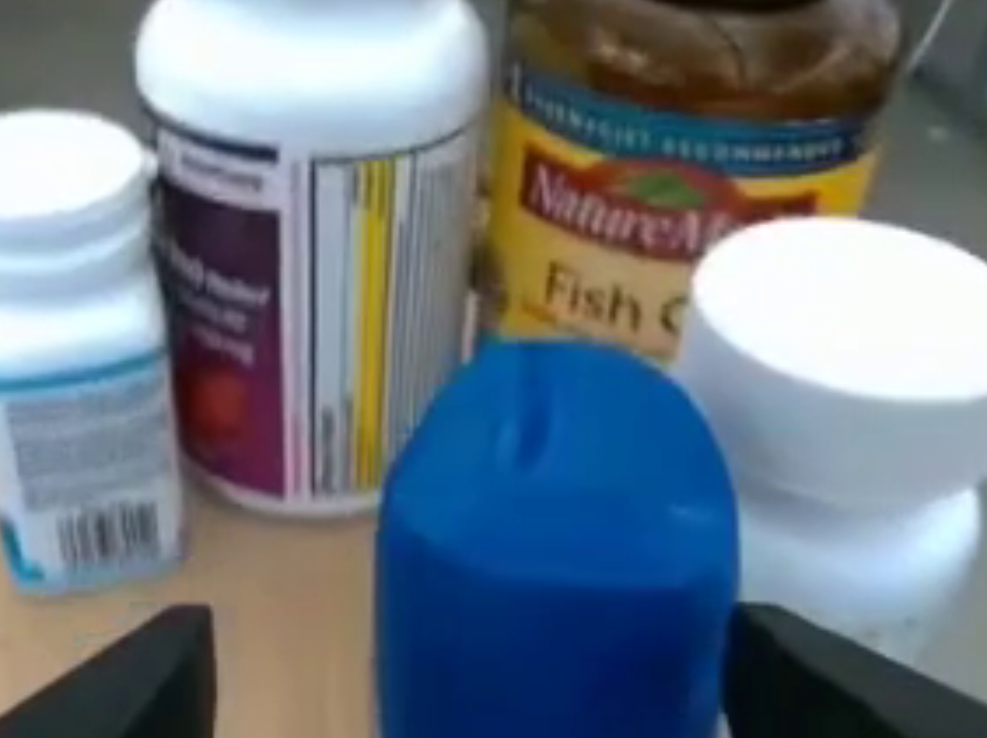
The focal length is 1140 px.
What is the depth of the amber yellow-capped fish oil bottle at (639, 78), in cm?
19.5
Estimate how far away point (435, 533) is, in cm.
11.4
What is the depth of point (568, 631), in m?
0.111
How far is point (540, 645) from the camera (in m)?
0.112
